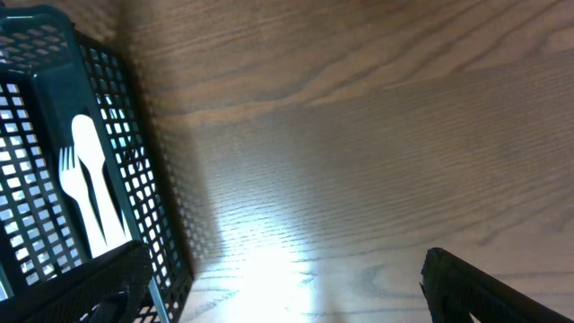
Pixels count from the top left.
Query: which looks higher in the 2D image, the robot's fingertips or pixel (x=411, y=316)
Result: the robot's fingertips
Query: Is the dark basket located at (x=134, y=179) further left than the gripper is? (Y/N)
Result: Y
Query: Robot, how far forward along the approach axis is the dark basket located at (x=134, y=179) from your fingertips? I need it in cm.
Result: 14.9 cm
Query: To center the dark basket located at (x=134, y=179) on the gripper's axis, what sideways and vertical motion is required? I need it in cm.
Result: left by 13.1 cm, down by 4.9 cm
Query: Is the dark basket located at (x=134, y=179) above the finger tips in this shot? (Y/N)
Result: Y
